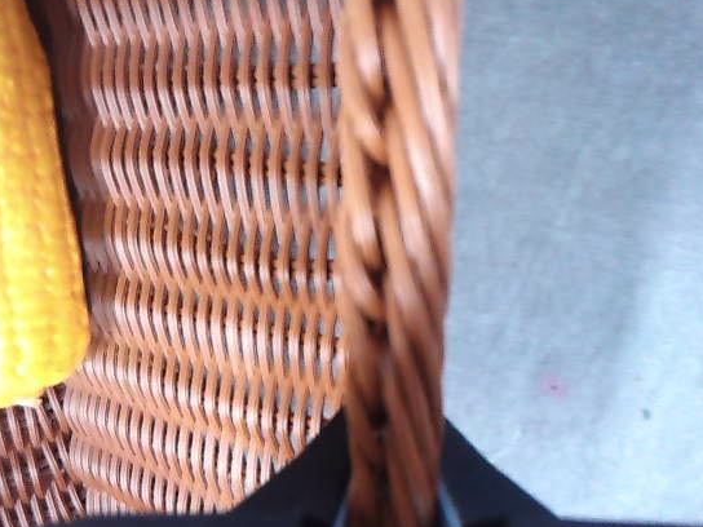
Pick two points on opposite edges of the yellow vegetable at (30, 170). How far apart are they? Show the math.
Physical span ≈ 12.4 cm
Edge pixels: (30, 21), (30, 399)
Span in the image = 399 - 21 = 378 px
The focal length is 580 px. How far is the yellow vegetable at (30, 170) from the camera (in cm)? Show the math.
Distance from the camera = focal length · physical span / span in the image = 580 · 12.4 / 378 = 19.0 cm
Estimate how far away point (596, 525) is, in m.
0.059
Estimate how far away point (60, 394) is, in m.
0.220
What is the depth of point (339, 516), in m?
0.079
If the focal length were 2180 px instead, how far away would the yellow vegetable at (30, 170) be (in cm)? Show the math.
Distance from the camera = focal length · physical span / span in the image = 2180 · 12.4 / 378 = 71.5 cm
